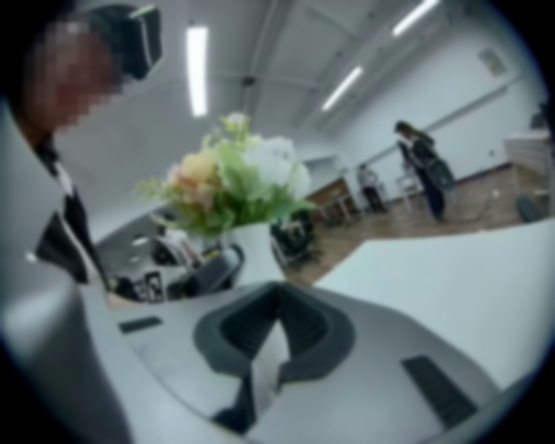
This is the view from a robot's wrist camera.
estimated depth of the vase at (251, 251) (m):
0.16
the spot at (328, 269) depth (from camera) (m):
1.83
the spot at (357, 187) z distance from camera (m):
3.65
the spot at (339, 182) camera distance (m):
4.01
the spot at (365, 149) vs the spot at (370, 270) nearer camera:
spot at (370, 270)
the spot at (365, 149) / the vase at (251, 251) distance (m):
4.28
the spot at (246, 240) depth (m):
0.16
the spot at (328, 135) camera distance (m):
3.60
